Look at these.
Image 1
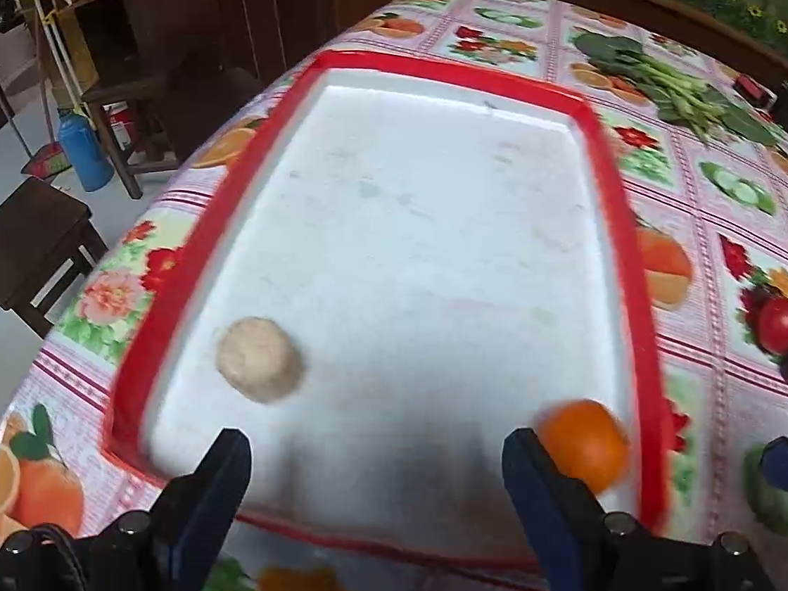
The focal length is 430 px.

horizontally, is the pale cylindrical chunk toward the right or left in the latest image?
left
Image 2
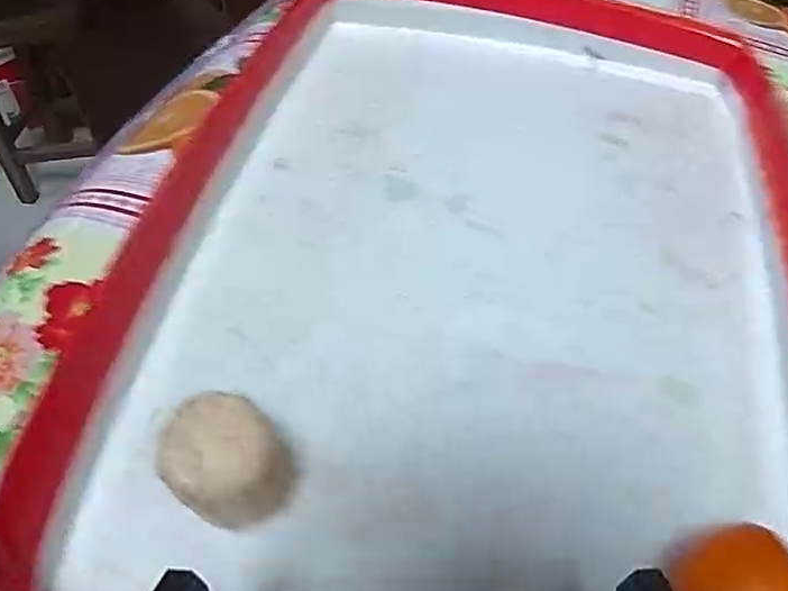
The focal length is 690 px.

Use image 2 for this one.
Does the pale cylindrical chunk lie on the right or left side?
left
